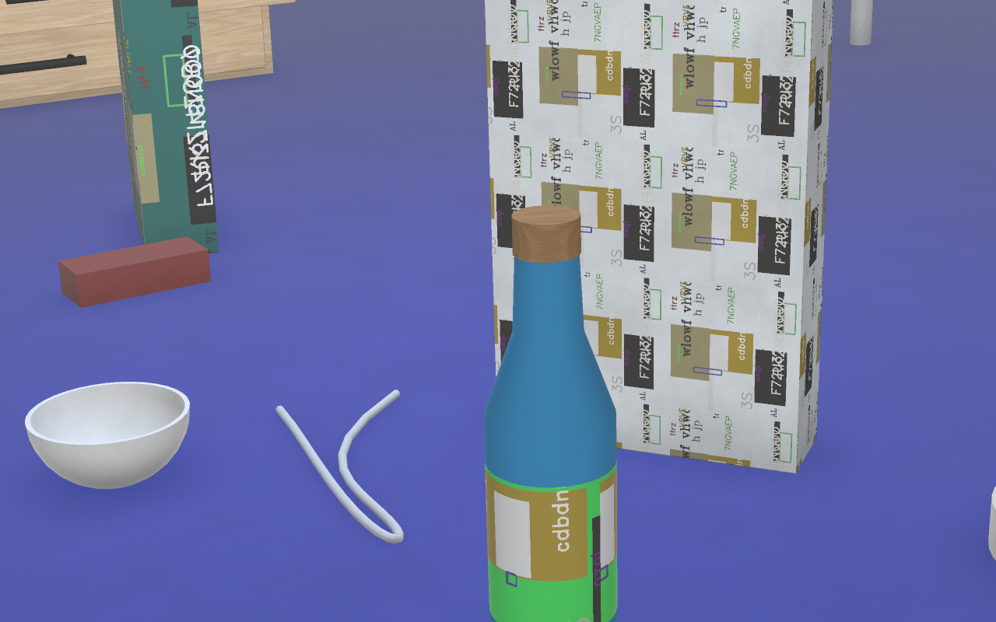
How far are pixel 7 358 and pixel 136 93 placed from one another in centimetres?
28.1

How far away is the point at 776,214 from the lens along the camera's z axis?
0.98 meters

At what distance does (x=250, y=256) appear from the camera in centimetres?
146.4

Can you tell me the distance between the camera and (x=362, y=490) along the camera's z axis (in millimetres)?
1006

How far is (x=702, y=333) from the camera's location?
1018 mm

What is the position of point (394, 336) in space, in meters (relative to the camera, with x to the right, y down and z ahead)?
(-0.077, 0.019, 1.269)

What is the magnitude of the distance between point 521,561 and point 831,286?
650 mm

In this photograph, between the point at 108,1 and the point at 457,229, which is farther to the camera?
the point at 108,1

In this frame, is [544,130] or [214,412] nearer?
[544,130]

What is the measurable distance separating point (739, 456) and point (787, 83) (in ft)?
0.76

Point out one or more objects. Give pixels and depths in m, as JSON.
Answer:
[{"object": "bottle", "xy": [550, 442], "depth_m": 0.742}]

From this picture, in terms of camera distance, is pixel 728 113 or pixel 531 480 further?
pixel 728 113

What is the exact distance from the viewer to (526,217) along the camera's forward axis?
0.74 m

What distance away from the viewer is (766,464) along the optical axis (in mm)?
1029

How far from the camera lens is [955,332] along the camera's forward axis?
1.25 m

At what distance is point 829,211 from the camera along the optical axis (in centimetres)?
154.8

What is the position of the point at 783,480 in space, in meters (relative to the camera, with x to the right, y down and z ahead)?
(0.170, 0.101, 1.017)

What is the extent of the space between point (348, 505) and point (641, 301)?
213 millimetres
